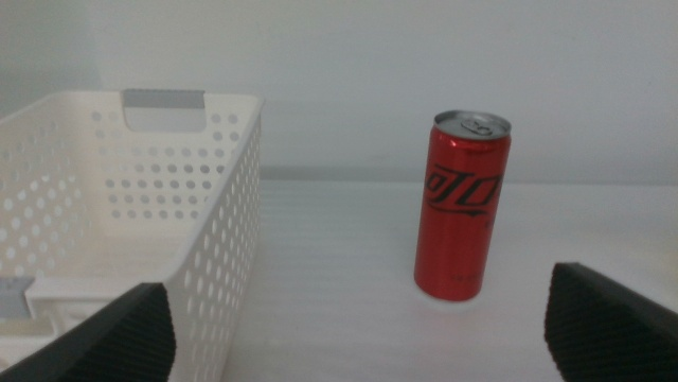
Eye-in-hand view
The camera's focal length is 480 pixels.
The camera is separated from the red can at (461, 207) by 342 mm.
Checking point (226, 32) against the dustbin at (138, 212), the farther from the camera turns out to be point (226, 32).
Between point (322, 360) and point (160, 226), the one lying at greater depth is point (160, 226).
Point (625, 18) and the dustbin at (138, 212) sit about 547 mm from each other.
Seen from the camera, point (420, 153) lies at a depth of 617 mm.
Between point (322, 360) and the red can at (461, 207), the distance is 147 mm.
